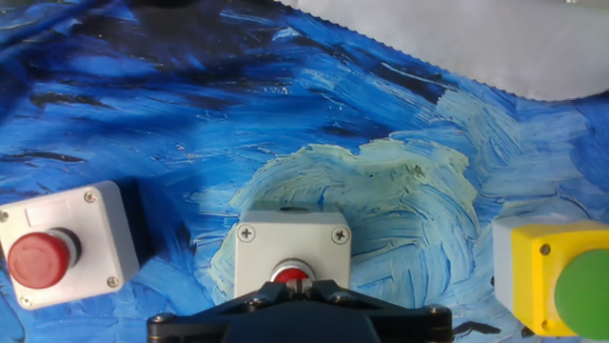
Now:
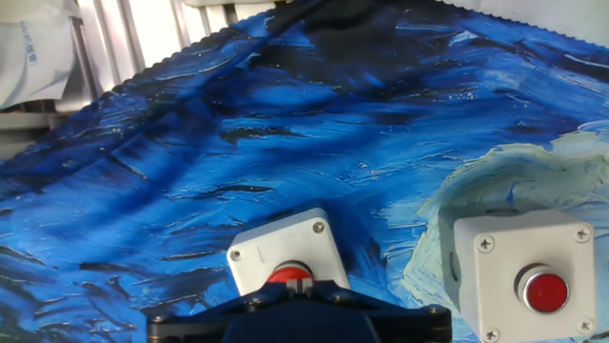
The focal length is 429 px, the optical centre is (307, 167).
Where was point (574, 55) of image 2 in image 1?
[390, 64]
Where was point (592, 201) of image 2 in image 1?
[398, 208]
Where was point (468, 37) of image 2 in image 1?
[291, 34]
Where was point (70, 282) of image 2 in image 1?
out of view
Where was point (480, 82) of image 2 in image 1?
[295, 78]
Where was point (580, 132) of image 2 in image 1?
[390, 140]
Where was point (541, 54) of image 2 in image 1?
[358, 60]
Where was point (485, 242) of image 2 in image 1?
[247, 231]
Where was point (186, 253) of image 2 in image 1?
out of view
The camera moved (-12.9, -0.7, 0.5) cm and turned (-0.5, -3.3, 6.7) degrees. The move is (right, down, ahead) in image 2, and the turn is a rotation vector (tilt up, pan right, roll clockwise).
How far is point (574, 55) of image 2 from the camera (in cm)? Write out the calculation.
Match in image 1: (390, 64)
Lens distortion: small
Without the rotation = (390, 64) rotated by (0.5, 3.3, -6.7) degrees = (403, 48)
Parallax in x = 403 - 574 = -171 px
Pixels from centre = 403 - 307 = 96 px
Depth = (focal length * move right - pixels from centre * move ahead) / parallax = (429 * (-12.9) - 96 * 0.5) / (-171) = (-5534.1 - 48) / (-171) = -5582.1 / (-171) = 32.6 cm
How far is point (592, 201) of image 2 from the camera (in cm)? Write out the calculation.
Match in image 1: (398, 208)
Lens distortion: small
Without the rotation = (398, 208) rotated by (0.5, 3.3, -6.7) degrees = (428, 192)
Parallax in x = 428 - 592 = -164 px
Pixels from centre = 428 - 307 = 121 px
Depth = (focal length * move right - pixels from centre * move ahead) / parallax = (429 * (-12.9) - 121 * 0.5) / (-164) = (-5534.1 - 60.5) / (-164) = -5594.6 / (-164) = 34.1 cm
